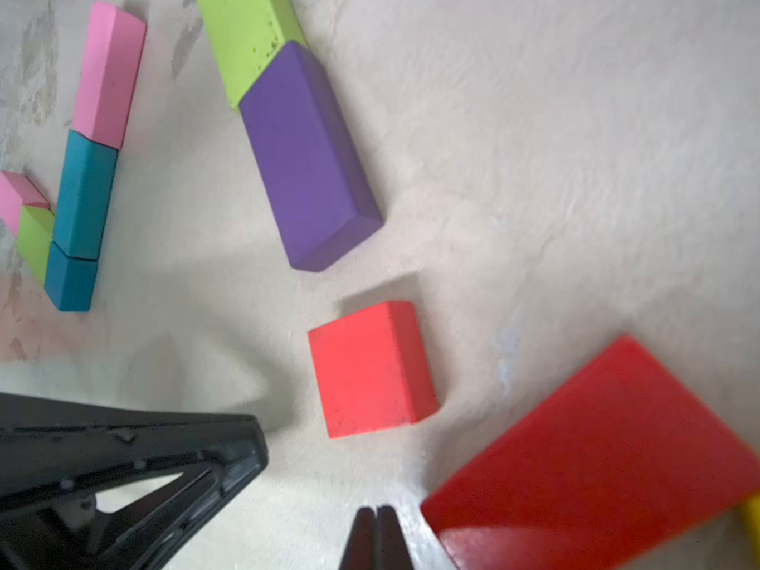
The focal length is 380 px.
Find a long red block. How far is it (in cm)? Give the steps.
Position in the image: (595, 481)
Opposite edges: (458, 569), (704, 405)
Size in the image = √((704 − 458)² + (569 − 405)²) = 296 px
Real size ≈ 6.0 cm
Distance from the camera = focal length × real size / size in the image = 380 × 6.0 / 296 = 7.7 cm
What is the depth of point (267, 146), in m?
0.122
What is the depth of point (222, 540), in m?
0.160
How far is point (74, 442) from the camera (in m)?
0.102
